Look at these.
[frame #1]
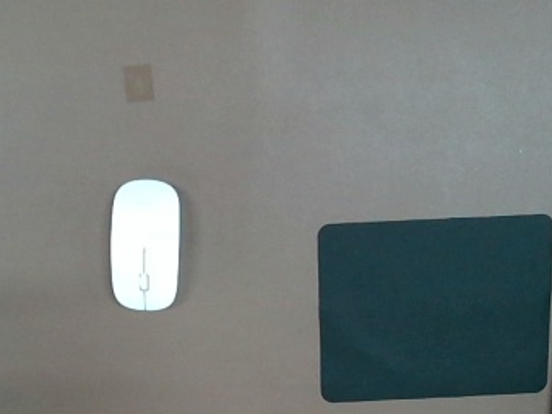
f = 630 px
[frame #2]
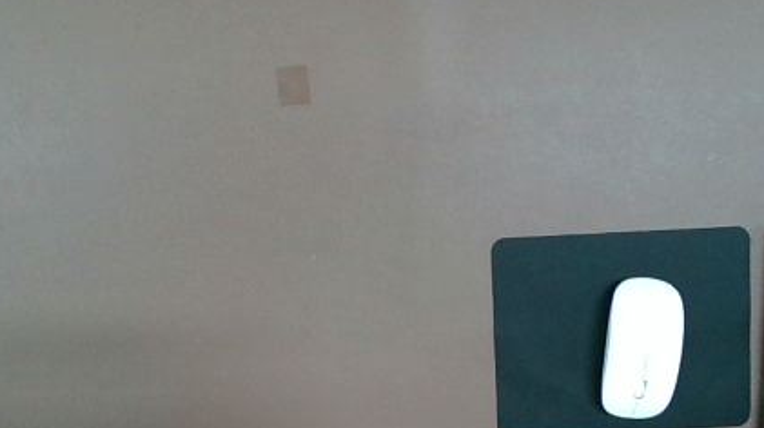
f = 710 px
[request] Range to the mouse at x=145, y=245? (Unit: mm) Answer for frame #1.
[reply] About 540 mm
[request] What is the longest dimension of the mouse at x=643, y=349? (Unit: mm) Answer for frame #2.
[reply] About 111 mm
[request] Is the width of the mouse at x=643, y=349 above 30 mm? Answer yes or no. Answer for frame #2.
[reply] Yes
